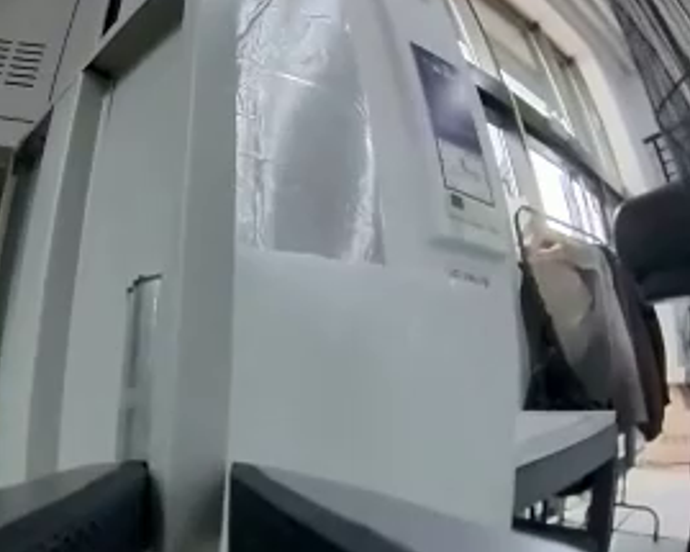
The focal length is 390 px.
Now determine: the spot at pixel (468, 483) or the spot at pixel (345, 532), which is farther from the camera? spot at pixel (468, 483)
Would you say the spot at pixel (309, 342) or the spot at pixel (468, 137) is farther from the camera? spot at pixel (468, 137)
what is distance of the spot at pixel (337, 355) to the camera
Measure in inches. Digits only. 13.4
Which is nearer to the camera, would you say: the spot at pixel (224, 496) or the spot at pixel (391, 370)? spot at pixel (224, 496)
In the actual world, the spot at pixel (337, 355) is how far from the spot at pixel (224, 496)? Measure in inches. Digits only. 9.4
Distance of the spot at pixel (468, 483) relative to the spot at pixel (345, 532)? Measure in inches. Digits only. 16.3
